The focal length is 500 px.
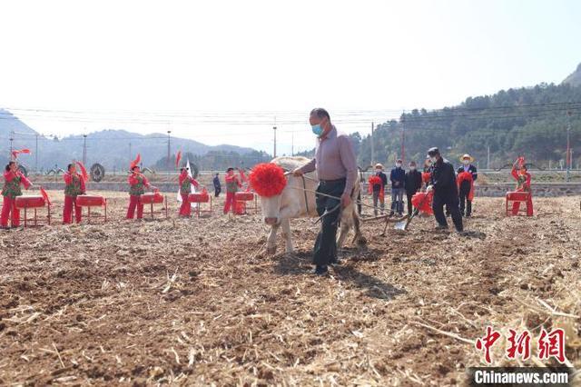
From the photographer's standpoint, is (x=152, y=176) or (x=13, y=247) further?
(x=152, y=176)

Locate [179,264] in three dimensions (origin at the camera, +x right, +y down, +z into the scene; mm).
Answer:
(-1791, 1148, 7996)

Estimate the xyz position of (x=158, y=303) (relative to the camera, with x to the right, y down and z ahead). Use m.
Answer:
(-1.51, 1.26, 5.67)

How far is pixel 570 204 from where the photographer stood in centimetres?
2348

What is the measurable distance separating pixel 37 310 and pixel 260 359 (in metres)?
2.92

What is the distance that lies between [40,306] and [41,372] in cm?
195

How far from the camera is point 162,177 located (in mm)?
57062

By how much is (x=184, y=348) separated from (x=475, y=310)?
2.92 metres

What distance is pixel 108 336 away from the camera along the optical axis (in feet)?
15.1

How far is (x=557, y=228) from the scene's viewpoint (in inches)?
490

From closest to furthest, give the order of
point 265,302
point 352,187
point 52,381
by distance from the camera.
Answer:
point 52,381 < point 265,302 < point 352,187

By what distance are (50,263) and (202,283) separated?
3113mm

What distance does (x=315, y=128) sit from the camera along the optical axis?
734cm

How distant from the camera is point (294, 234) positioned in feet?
39.2

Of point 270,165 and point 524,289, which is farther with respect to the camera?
point 270,165

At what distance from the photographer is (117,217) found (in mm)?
18625

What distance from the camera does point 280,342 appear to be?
14.3ft

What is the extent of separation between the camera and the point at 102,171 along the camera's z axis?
48812mm

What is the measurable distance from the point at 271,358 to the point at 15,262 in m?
6.04

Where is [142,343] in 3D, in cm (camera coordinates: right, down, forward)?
(-131, 132, 437)

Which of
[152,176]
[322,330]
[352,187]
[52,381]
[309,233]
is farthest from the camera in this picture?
[152,176]

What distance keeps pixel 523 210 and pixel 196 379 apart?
1734 centimetres

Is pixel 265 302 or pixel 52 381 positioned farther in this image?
pixel 265 302
